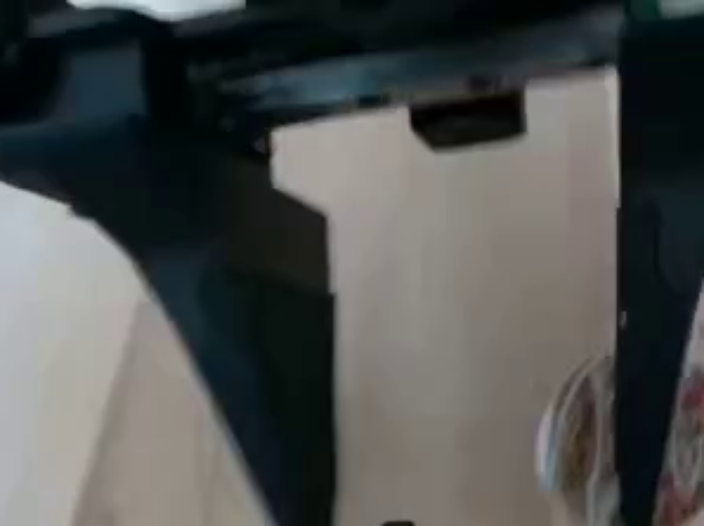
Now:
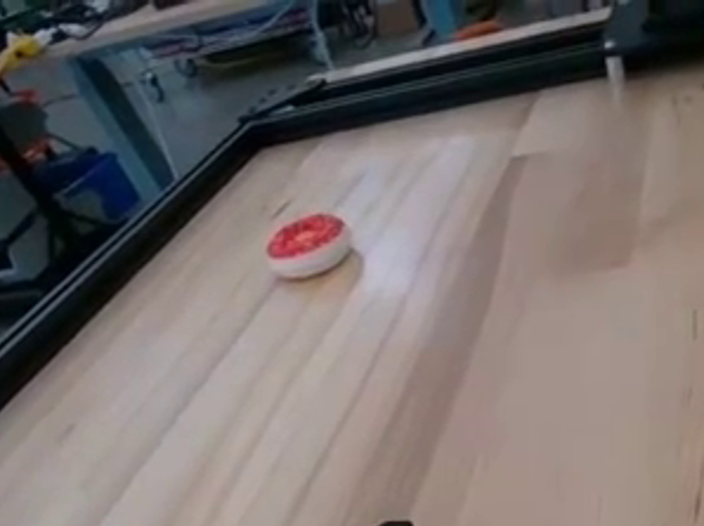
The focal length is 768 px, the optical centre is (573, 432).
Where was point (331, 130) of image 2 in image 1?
out of view
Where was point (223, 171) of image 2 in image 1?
out of view
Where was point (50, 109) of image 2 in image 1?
out of view
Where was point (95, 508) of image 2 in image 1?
out of view
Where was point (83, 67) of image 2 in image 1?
out of view
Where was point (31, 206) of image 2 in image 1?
out of view
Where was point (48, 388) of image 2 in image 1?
out of view
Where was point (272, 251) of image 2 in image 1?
out of view
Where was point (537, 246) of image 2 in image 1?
out of view
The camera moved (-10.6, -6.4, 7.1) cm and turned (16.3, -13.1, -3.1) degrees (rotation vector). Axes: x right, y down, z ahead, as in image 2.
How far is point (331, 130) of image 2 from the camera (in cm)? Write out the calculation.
Match in image 1: out of view, so can't triangulate
Depth by eye ≈ 61.5 cm
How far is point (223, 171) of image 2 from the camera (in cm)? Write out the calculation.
Match in image 1: out of view, so can't triangulate
Depth by eye ≈ 59.2 cm
